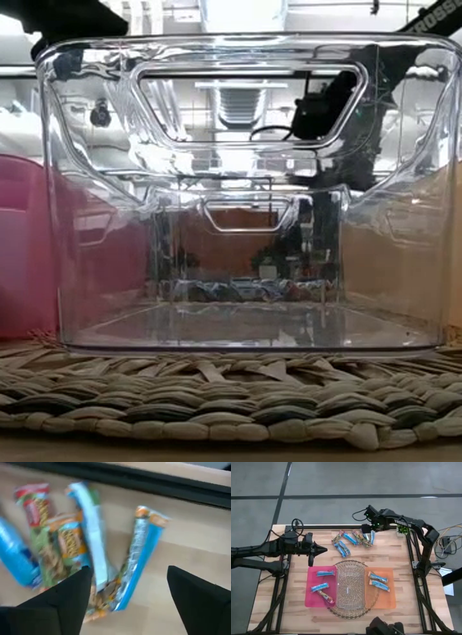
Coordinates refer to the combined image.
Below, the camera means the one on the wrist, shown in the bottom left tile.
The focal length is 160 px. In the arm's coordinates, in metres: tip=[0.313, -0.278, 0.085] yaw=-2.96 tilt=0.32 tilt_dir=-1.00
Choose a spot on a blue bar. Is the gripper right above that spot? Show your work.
Blue bar: pixel (136, 563)
Spot straight below the gripper: (135, 560)
Gap right in the picture ≈ 0.001 m
Gap up in the picture ≈ -0.003 m
Picture right, in the arm's axes = (cos(yaw), sin(yaw)) = (cos(-2.96), sin(-2.96)) = (-0.984, -0.181)
Picture up, in the arm's axes = (-sin(yaw), cos(yaw)) = (0.181, -0.984)
Move = gap right × picture right + gap up × picture up = 0.001 × (-0.984, -0.181) + (-0.003) × (0.181, -0.984) = (-0.002, 0.003) m
Goal = tip + move = (0.313, -0.278) + (-0.002, 0.003) = (0.311, -0.275) m
Distance to move = √((-0.002)² + 0.003²) = 0.004 m
Lined up (within 0.02 m)? 0.004 < 0.02, so yes
